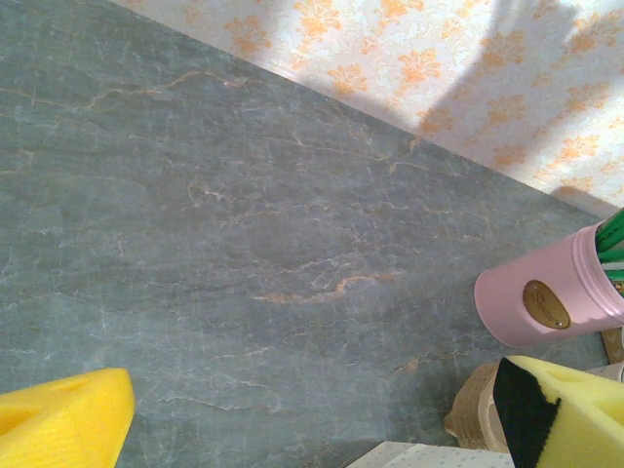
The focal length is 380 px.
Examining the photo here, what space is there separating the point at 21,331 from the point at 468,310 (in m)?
0.46

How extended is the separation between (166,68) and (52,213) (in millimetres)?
221

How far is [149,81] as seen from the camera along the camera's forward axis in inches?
17.17

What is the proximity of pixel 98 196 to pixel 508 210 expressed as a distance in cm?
56.2

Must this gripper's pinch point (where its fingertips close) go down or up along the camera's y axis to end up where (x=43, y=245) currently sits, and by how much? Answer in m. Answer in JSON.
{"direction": "up", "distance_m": 0.026}

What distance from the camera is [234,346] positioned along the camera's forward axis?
1.145 ft

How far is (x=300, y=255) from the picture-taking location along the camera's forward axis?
41.6cm

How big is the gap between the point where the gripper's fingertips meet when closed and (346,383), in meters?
0.30

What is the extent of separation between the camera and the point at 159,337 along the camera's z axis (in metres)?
0.33

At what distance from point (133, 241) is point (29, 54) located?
23.4cm

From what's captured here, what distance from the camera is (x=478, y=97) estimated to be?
1.694ft

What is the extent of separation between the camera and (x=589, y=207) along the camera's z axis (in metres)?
0.68

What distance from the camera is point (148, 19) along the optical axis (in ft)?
1.56

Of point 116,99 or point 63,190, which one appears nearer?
point 63,190

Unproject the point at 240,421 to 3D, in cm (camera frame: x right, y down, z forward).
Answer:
(-5.7, 15.9, 32.4)

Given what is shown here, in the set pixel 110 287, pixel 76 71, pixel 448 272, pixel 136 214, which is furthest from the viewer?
pixel 448 272

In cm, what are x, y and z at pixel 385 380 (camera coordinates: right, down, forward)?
(8.0, 14.9, 39.2)

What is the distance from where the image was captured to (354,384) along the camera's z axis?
37.8cm

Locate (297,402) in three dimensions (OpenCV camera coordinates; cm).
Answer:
(-0.9, 15.3, 34.9)

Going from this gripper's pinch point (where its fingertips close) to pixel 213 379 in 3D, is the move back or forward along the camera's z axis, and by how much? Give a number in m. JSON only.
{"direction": "forward", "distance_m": 0.237}

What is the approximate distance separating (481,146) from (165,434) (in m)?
0.56

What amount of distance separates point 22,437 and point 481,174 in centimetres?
64.7

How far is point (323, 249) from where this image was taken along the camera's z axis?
1.414 ft

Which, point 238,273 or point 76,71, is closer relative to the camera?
point 238,273

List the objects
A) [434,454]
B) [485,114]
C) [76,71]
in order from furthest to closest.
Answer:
[485,114], [76,71], [434,454]

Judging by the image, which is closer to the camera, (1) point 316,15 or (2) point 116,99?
(2) point 116,99

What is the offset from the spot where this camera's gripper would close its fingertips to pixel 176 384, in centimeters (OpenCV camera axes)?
(-11.0, 9.0, 22.4)
